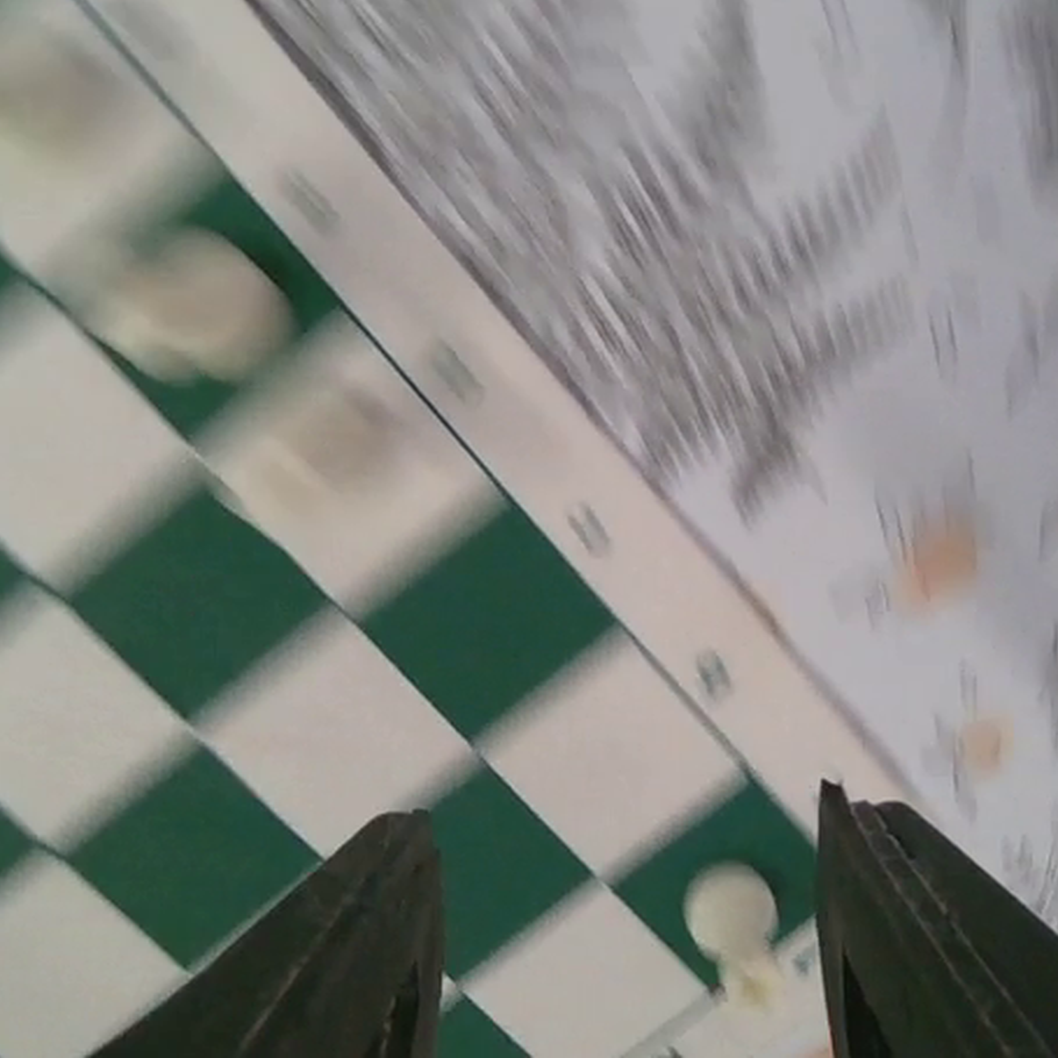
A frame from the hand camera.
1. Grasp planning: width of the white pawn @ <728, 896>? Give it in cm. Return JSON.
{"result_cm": 1.6}
